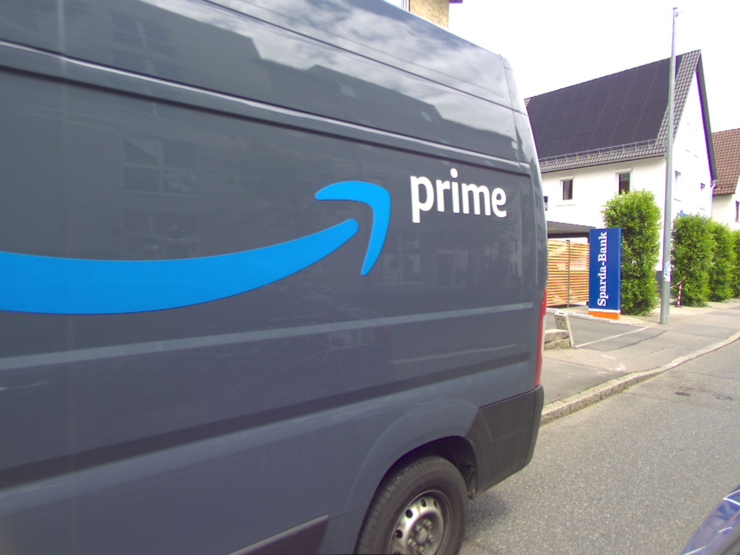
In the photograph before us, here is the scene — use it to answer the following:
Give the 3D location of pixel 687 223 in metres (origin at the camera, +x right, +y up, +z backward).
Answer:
(12.74, 2.10, -18.47)

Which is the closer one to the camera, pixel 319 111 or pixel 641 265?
pixel 319 111

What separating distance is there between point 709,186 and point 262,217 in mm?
34142

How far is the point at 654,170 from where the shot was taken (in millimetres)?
23154

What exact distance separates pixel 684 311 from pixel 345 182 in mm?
17000

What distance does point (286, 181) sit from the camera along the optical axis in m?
1.47

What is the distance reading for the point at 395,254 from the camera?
1783mm

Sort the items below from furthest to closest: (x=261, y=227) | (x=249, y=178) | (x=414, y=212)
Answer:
(x=414, y=212)
(x=261, y=227)
(x=249, y=178)

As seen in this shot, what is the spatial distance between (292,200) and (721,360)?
9352 millimetres

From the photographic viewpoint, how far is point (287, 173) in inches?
58.2

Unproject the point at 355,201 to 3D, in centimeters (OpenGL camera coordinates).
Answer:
(-6, 27, -168)

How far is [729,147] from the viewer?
36.0m

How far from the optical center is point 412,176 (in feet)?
6.61

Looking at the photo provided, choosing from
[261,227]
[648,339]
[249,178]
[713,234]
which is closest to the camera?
[249,178]

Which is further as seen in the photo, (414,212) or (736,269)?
(736,269)

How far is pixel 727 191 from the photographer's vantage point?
109 feet

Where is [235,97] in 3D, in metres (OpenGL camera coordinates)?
(-0.40, 0.52, -1.37)

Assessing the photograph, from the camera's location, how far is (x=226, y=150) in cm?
135

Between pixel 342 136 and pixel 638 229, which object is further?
pixel 638 229

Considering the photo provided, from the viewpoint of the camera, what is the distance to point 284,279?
64.6 inches

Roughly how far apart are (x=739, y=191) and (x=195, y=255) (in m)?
43.2

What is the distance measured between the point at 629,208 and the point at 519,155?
1324 centimetres

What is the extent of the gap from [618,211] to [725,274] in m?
12.0
